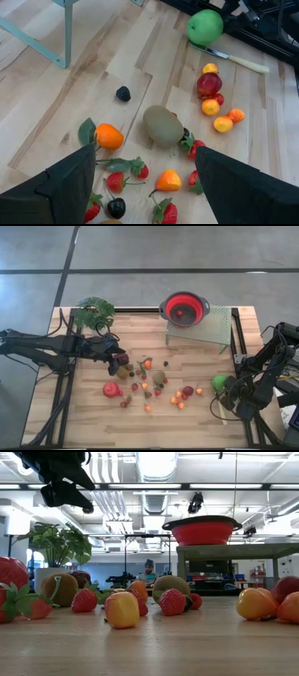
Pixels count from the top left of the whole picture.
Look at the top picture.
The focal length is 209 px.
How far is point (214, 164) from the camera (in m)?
0.088
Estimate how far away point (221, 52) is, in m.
0.517
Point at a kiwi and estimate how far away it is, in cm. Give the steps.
Position in the image: (163, 125)
Endpoints: (147, 108), (177, 142)
Apparent span = √((177 − 147)² + (142 − 108)²) = 45 px
True span ≈ 7.2 cm
Depth = focal length × true span ÷ apparent span = 209 × 7.2 ÷ 45 = 33.4 cm
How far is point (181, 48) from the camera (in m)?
0.489
